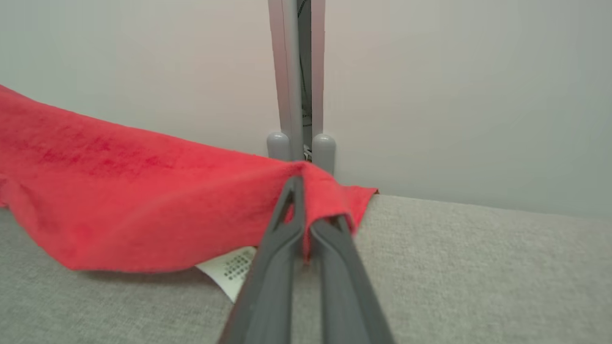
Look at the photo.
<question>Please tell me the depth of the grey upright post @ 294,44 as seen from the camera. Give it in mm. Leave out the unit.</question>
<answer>421</answer>
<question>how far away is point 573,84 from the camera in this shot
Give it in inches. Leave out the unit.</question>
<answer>14.5</answer>
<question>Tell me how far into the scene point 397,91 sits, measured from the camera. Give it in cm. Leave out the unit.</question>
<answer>42.0</answer>
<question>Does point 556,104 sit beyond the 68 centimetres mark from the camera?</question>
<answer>no</answer>
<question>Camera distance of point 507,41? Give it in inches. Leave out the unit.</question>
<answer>14.0</answer>
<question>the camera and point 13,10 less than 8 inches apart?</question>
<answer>no</answer>
